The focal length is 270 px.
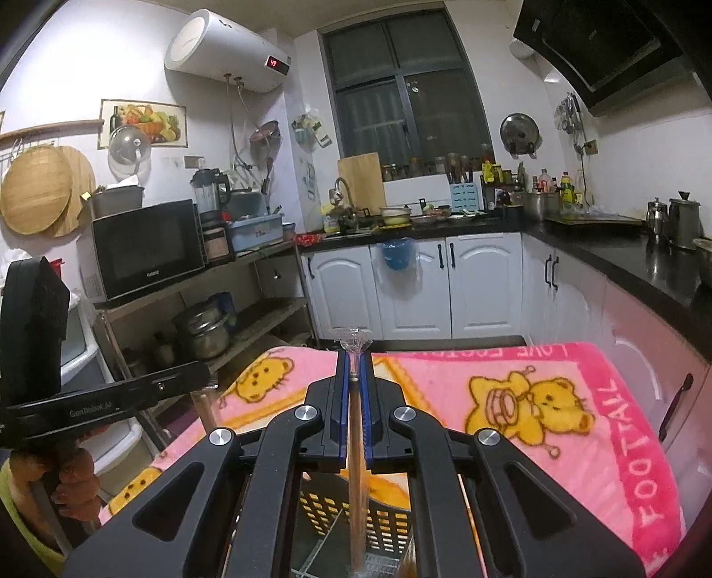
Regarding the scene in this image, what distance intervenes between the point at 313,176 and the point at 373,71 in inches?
41.94

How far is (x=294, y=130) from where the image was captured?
5.641ft

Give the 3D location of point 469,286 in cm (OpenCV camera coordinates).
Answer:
(61.4, -3.1, 135.9)

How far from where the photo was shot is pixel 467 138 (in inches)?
63.69

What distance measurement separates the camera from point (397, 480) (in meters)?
0.282

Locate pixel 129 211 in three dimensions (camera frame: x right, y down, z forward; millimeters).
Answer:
(-711, -256, 621)

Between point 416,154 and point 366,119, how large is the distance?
54.2 centimetres

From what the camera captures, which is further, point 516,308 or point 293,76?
point 293,76

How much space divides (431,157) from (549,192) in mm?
959

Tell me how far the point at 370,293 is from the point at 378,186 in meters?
0.822

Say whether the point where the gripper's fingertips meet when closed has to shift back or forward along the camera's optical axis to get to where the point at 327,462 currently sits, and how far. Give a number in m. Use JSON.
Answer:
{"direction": "back", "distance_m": 0.065}

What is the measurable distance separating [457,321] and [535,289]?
0.498 metres

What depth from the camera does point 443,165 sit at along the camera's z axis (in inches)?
67.72

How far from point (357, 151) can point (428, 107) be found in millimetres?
685

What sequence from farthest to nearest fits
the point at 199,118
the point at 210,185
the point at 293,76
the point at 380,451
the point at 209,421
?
1. the point at 293,76
2. the point at 199,118
3. the point at 210,185
4. the point at 209,421
5. the point at 380,451

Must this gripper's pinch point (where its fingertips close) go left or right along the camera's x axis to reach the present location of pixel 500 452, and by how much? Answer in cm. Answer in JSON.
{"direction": "right", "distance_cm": 4.0}

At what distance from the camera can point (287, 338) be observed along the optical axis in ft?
5.116

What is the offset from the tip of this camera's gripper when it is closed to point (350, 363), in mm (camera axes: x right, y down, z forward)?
(-2, -7, -20)

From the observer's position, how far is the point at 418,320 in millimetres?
1533

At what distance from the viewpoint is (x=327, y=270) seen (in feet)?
5.264

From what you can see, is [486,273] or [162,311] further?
[486,273]

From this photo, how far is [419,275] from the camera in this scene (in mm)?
1434

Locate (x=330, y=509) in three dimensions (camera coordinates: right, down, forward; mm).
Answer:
(-19, 186, 178)

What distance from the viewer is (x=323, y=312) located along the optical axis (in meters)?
1.710

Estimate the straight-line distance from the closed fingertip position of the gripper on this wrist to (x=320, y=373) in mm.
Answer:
464

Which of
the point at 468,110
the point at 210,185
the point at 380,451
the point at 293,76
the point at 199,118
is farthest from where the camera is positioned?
the point at 293,76
